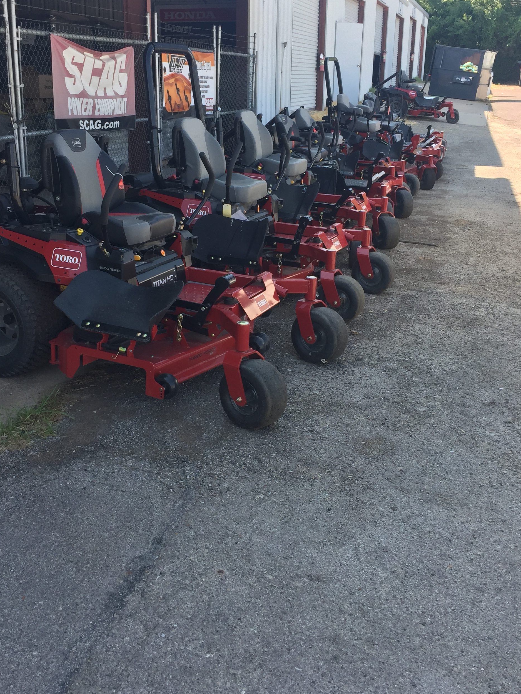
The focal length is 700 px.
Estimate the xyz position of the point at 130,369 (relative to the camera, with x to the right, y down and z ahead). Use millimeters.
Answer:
(-768, 129, 4112)

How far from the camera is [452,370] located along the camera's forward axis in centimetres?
437

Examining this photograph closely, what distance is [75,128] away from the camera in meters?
5.07

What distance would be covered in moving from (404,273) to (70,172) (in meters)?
3.56

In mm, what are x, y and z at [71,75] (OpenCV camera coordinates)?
(-1707, -2460, 6142)

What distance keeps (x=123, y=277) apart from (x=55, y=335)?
0.52 m

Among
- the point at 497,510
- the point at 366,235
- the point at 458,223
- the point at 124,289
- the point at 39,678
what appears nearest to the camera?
the point at 39,678

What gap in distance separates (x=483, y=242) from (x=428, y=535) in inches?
214

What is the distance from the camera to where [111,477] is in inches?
121

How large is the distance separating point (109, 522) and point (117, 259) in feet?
4.90

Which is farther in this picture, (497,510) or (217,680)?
(497,510)

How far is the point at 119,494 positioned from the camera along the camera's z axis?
9.73 feet

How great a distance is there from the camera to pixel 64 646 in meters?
2.21

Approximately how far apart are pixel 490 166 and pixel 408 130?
229 centimetres

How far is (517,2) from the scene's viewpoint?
4335 centimetres

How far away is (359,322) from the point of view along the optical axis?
510 centimetres

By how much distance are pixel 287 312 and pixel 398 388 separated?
1.37 meters

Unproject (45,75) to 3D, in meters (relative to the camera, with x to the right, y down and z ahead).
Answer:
(-3.30, -4.18, 10.43)

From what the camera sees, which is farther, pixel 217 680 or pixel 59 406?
pixel 59 406

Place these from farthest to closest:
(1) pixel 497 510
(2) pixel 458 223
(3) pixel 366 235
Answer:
(2) pixel 458 223 → (3) pixel 366 235 → (1) pixel 497 510

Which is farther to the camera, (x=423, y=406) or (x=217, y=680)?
(x=423, y=406)

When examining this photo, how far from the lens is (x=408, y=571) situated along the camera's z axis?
8.56 feet

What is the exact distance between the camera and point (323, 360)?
4.27 metres
